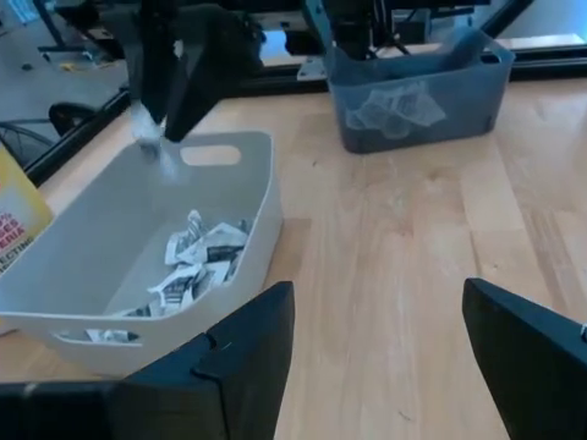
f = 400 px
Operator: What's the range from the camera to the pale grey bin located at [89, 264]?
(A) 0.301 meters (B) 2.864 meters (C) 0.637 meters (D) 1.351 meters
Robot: A
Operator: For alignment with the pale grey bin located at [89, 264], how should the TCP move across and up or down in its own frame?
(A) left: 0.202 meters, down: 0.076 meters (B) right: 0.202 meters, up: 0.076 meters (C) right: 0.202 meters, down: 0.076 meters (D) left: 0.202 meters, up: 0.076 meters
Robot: A
